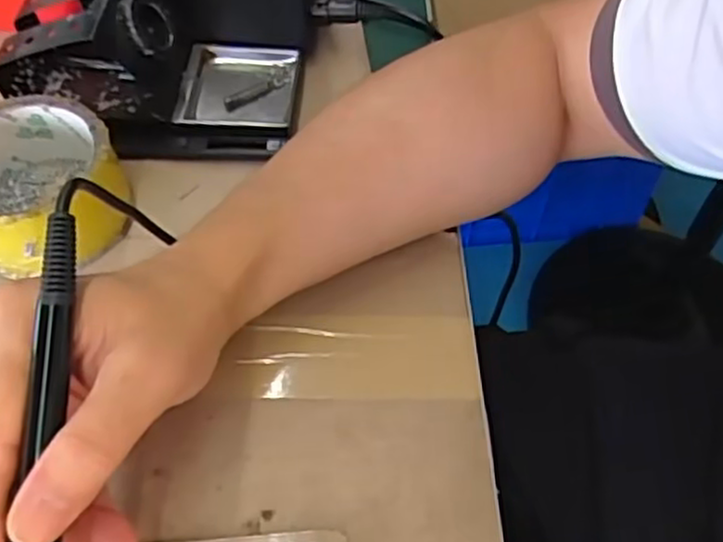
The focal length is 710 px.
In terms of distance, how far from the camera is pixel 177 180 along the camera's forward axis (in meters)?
0.417

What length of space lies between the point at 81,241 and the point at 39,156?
7.4 centimetres

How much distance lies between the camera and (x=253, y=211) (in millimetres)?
317

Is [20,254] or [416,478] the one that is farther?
[20,254]

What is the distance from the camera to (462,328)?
0.361 metres

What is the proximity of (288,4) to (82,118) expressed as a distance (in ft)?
0.481

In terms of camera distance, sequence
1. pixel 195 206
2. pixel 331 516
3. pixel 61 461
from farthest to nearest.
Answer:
pixel 195 206, pixel 331 516, pixel 61 461

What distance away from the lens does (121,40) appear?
39.3 cm

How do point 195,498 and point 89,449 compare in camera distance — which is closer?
point 89,449

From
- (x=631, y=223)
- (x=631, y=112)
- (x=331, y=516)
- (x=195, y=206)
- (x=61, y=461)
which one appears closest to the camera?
(x=61, y=461)

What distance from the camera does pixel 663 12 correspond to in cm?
32.3

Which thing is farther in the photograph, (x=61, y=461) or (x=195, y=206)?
(x=195, y=206)

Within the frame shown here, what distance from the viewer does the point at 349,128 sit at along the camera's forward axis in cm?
34.6

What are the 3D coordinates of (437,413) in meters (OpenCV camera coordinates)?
(0.036, 0.067, 0.334)

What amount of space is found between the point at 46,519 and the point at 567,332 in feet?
1.423

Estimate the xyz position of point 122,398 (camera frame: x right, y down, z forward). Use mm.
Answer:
(-81, 43, 245)

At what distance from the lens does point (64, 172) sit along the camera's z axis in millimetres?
416

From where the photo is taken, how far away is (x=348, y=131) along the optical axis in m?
0.345

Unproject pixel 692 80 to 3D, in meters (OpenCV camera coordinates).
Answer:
(0.151, -0.087, 0.315)

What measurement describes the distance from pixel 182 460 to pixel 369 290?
4.86 inches

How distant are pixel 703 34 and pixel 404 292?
186 millimetres

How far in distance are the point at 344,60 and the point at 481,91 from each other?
146mm

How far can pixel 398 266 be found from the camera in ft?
1.252
